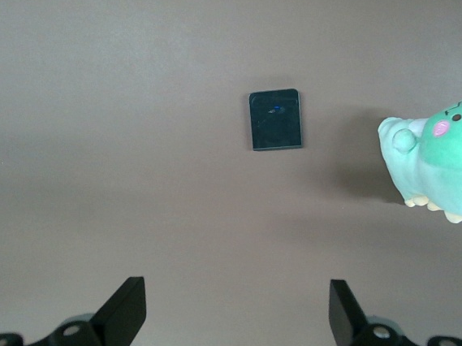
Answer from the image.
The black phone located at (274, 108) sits 0.457 metres from the camera.
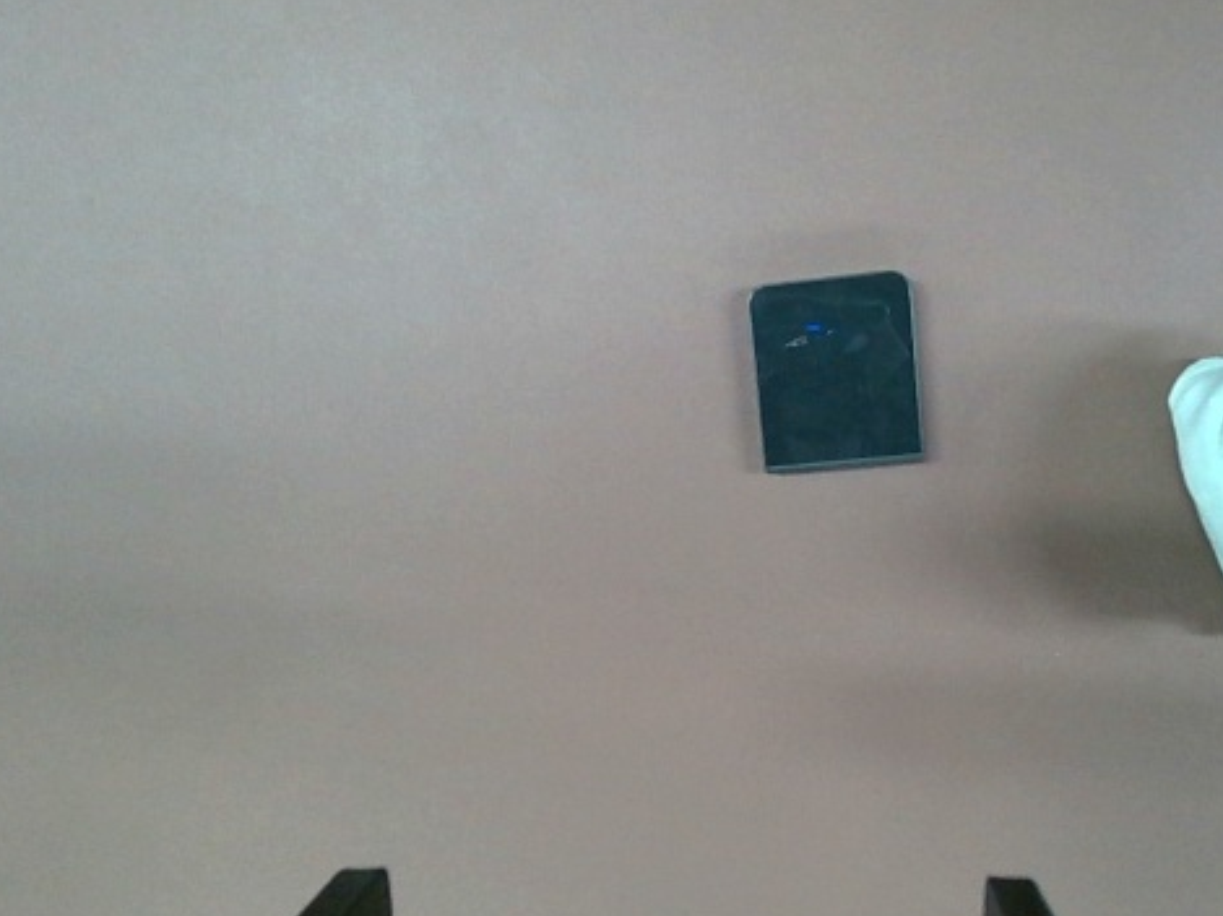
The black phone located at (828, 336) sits 0.453 metres from the camera.
